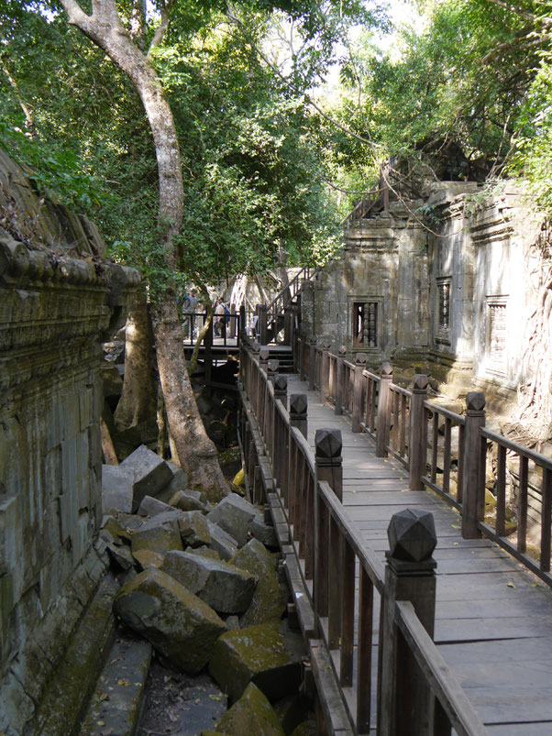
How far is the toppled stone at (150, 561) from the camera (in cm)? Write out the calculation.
Edge pixels: (133, 558), (164, 555)
True span ≈ 25.4 cm
Apparent span = sqrt((164 - 133)^2 + (558 - 555)^2) = 31 px
Focal length ≈ 670 px
Distance from the camera = focal length * true span / apparent span = 670 * 25.4 / 31 = 549.0 cm
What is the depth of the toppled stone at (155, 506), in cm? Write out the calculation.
Edge pixels: (142, 498), (174, 510)
True span ≈ 37.3 cm
Apparent span = sqrt((174 - 142)^2 + (510 - 498)^2) = 34 px
Distance from the camera = focal length * true span / apparent span = 670 * 37.3 / 34 = 735.0 cm
